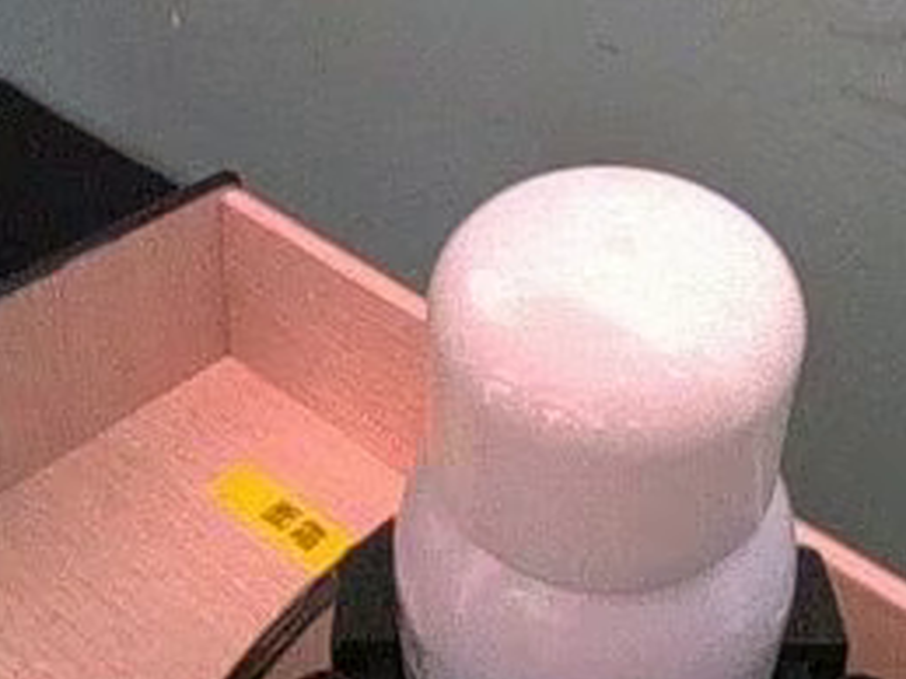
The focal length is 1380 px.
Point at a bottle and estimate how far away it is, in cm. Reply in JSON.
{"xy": [592, 523], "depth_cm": 11.7}
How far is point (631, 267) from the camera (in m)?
0.117
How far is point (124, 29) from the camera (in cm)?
57.6
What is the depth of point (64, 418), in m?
0.336
